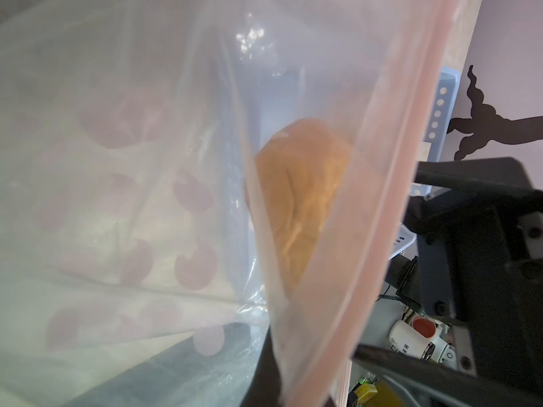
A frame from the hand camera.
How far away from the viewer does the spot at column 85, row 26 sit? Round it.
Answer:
14 centimeters
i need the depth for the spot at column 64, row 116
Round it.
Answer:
15 centimeters
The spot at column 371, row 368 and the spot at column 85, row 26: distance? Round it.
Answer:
23 centimeters
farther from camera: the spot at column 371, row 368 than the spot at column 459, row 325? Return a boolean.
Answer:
false
